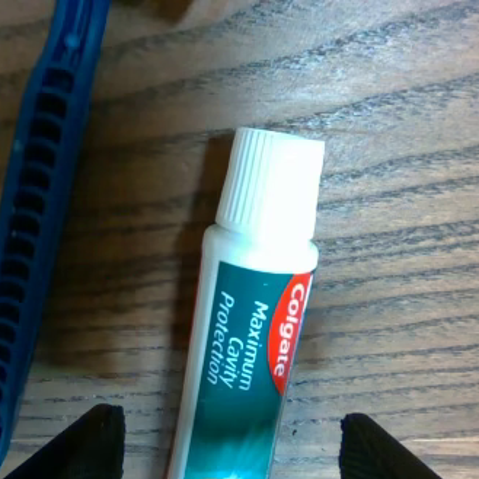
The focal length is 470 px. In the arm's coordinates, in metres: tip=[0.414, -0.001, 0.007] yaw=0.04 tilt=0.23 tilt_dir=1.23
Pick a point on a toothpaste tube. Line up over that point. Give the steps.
Toothpaste tube: pixel (251, 321)
Going straight down, the gripper lands at: (226, 430)
Error right in the image ≈ 0.004 m
Error up in the image ≈ 0.026 m
Image right, in the arm's axes = (cos(yaw), sin(yaw)) = (cos(0.04), sin(0.04)) = (0.999, 0.040)
Image up, in the arm's axes = (-sin(yaw), cos(yaw)) = (-0.040, 0.999)
Move = error right · image right + error up · image up = 0.004 · (0.999, 0.040) + 0.026 · (-0.040, 0.999) = (0.003, 0.026) m
Goal = tip + move = (0.414, -0.001) + (0.003, 0.026) = (0.417, 0.025) m
Distance to move = √(0.003² + 0.026²) = 0.026 m
Already lined up (within 0.02 m)? 0.026 ≥ 0.02, so no
